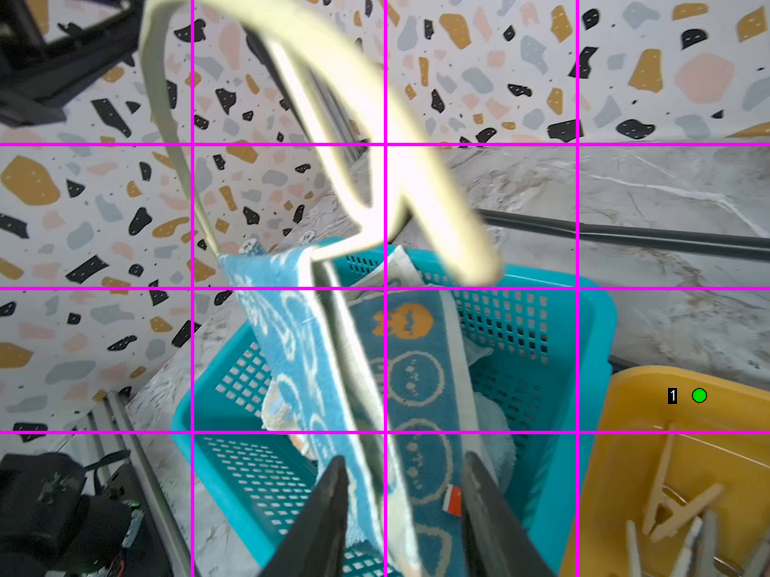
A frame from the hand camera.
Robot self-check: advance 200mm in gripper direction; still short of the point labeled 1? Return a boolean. False
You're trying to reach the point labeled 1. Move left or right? Right
